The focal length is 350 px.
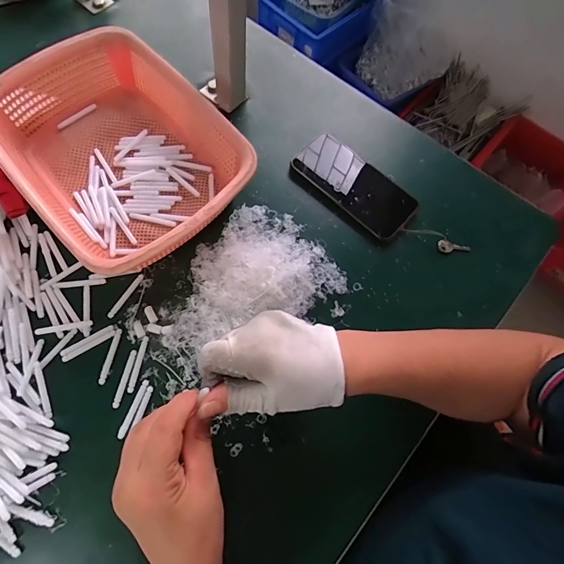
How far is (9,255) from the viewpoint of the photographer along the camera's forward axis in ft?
1.228

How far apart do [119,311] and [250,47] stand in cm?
44.2

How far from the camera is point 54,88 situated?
0.422m

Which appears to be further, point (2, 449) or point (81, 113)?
point (81, 113)

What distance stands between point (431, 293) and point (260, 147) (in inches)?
11.21

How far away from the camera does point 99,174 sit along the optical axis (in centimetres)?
42.3

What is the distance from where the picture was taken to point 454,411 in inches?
13.73

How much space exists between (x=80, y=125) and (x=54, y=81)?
55 mm

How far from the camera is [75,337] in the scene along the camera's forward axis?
14.29 inches

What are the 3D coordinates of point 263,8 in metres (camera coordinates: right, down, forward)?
(-0.068, -0.944, 1.182)

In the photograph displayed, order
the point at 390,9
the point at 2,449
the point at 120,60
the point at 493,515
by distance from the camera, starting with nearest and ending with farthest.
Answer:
the point at 493,515
the point at 2,449
the point at 120,60
the point at 390,9

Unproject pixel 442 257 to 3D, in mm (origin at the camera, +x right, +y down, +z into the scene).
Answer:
(193, -30, 438)

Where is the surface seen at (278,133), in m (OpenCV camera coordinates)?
(-0.007, -0.204, 0.473)

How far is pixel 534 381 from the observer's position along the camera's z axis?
1.032ft

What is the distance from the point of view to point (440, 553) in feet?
0.846

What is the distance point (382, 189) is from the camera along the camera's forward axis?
1.459 ft

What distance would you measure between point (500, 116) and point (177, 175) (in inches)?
48.80

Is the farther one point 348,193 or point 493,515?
point 348,193

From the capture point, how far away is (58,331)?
362mm

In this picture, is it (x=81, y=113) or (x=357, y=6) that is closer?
(x=81, y=113)

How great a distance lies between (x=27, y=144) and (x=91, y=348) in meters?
0.277

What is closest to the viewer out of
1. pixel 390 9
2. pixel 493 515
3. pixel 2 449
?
pixel 493 515

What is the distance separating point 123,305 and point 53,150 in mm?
235
